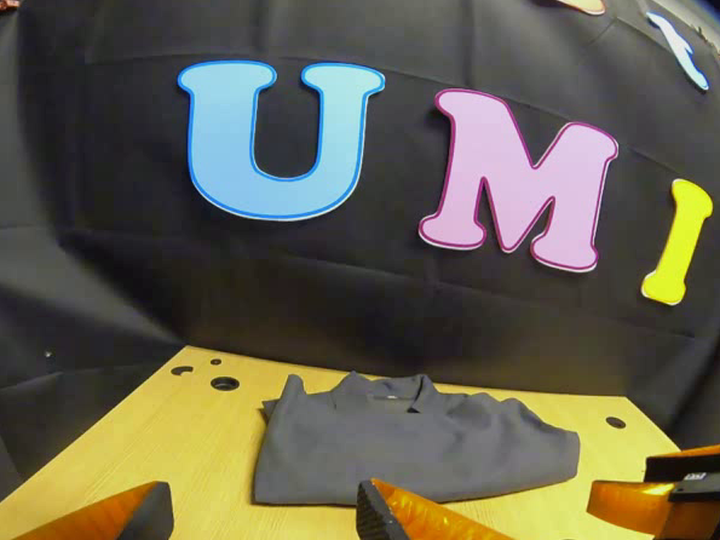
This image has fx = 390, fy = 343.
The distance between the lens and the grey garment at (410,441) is 53.8 centimetres.
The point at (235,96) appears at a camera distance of 56.4 centimetres.
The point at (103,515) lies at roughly 8.5 centimetres from the camera.
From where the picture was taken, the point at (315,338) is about 73.4 centimetres away.
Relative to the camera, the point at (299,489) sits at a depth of 38.6 centimetres.
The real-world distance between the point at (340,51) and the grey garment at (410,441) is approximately 70.1 centimetres.
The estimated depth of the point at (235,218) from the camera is 63.6 centimetres.
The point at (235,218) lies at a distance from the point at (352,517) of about 54.8 centimetres.
